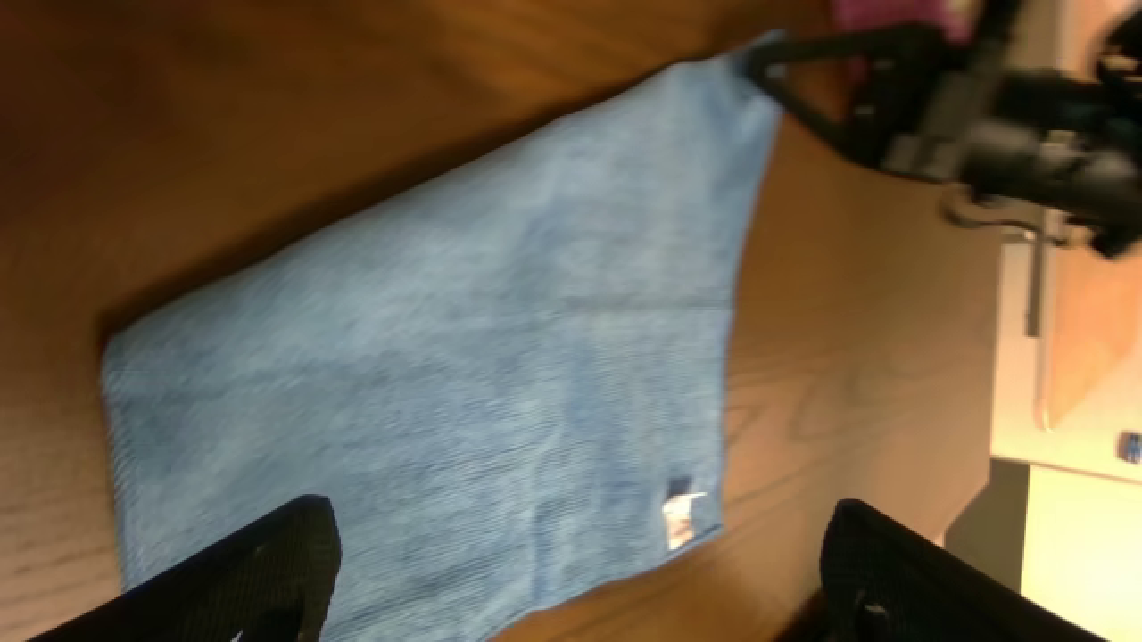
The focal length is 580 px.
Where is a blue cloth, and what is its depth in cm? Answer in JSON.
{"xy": [450, 371], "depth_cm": 23.4}
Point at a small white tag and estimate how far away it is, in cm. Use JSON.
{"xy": [675, 509], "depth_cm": 34.1}
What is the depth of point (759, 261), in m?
0.379
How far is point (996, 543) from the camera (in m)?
2.887
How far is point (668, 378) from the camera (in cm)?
32.6
